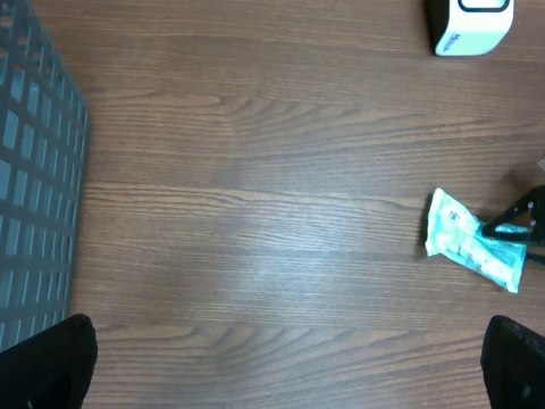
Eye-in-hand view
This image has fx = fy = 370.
The camera is separated from the point at (233, 117) by 0.47 m.
The distance of the point at (234, 367) from the point at (227, 374) is about 0.01 m.
Seen from the camera, the point at (274, 280) lies at a depth of 0.43 m.
The point at (158, 153) lies at roughly 0.46 m from the camera.
